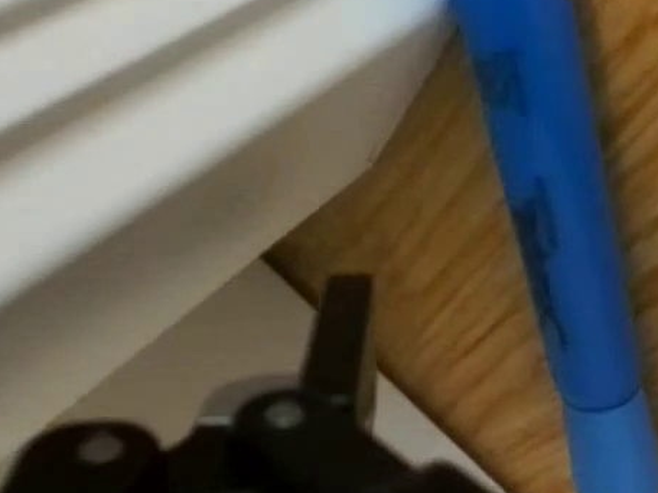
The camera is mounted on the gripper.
nearer the camera, pixel (x=222, y=329) or pixel (x=110, y=304) ... pixel (x=110, y=304)
closest to lens, pixel (x=648, y=423) or pixel (x=77, y=301) ... pixel (x=77, y=301)
pixel (x=560, y=33) distance from lens ... 15.9 cm
